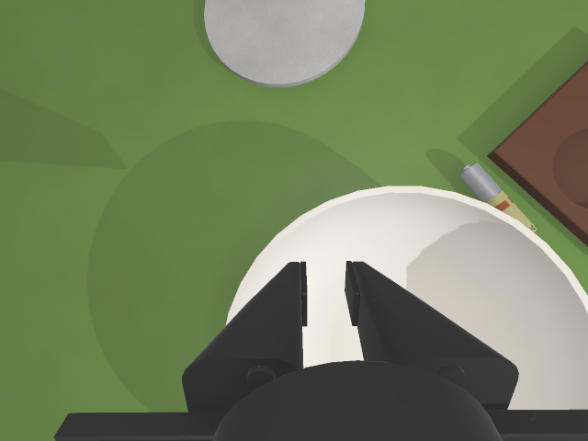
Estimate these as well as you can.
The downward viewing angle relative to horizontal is 81°.
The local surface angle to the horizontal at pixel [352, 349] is 0°.
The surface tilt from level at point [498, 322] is 31°.
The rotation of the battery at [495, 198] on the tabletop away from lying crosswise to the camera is 53°.
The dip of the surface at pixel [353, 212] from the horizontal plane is 61°.
